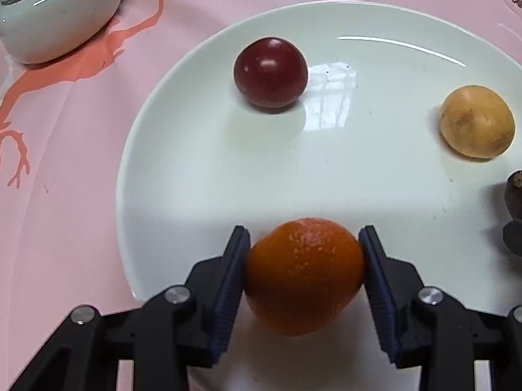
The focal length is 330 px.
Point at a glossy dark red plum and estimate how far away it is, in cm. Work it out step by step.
Position in the image: (270, 71)
Edge pixels: (249, 44), (295, 104)
Size in pixels = √((295 − 249)² + (104 − 44)²) = 76 px
Actual size ≈ 4.2 cm
Depth = focal length × actual size ÷ size in pixels = 330 × 4.2 ÷ 76 = 18.2 cm
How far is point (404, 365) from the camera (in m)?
0.065
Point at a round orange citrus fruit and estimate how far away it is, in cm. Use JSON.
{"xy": [304, 274], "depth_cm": 9.3}
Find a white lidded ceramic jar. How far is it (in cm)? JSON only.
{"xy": [58, 1], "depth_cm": 19.0}
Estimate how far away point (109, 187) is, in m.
0.159
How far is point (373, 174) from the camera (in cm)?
16.8
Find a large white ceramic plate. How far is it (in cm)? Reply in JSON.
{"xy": [356, 36], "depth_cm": 21.6}
